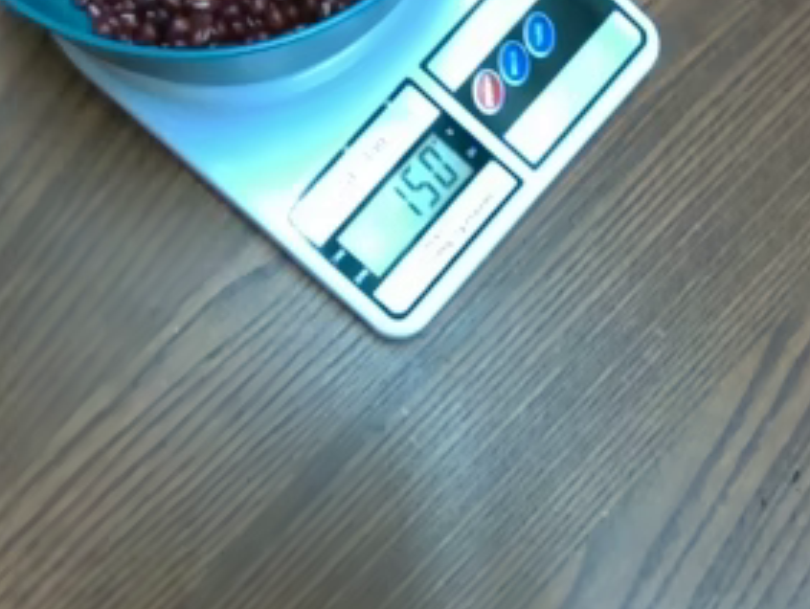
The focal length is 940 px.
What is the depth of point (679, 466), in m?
0.337
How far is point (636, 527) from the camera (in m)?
0.334
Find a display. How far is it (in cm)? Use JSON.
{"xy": [420, 188], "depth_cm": 32.9}
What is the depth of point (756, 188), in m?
0.351
